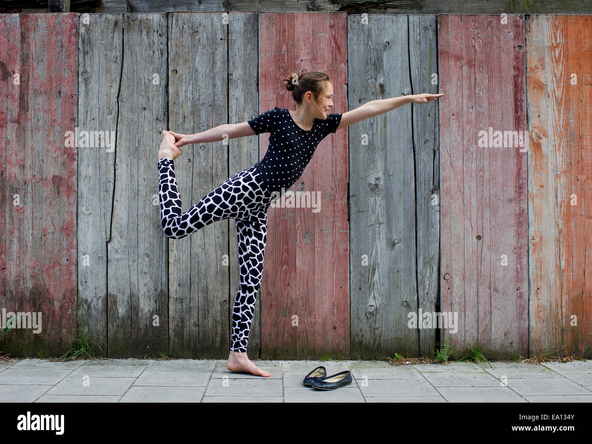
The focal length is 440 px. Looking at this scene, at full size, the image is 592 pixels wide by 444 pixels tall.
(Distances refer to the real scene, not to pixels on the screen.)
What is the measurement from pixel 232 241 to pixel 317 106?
1.32 m

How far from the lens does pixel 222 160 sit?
11.9 ft

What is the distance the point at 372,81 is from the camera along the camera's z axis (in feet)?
11.8

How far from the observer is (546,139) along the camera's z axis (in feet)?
11.9

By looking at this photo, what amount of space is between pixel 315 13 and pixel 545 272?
9.39ft

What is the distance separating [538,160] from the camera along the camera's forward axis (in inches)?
143

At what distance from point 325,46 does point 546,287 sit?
2.70m

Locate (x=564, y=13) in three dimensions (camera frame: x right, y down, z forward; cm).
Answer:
(240, -186, 390)

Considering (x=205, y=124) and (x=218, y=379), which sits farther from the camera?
(x=205, y=124)

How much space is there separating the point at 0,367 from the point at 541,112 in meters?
4.74

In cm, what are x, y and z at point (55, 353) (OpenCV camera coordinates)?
(-197, 108, 357)

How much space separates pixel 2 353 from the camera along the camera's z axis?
11.7ft

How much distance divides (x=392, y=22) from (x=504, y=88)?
108cm

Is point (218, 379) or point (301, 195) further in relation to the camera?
point (301, 195)

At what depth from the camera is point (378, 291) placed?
361 cm

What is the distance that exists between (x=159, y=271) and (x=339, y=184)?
1640 mm

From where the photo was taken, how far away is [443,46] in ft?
11.9

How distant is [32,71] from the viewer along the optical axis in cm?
361

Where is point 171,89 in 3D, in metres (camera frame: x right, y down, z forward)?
(-1.03, -1.09, 3.60)

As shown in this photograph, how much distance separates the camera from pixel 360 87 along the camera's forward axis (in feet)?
11.8
